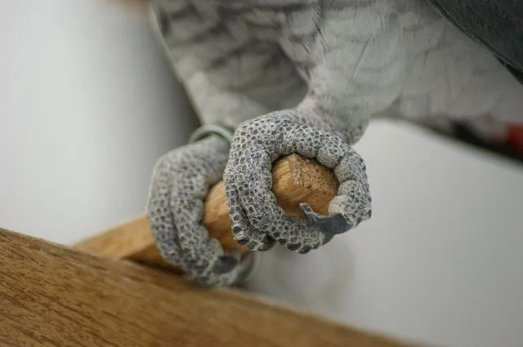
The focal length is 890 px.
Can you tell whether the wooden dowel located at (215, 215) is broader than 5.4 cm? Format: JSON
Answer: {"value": false}
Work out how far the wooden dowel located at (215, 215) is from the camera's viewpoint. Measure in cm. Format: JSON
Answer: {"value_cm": 28.8}
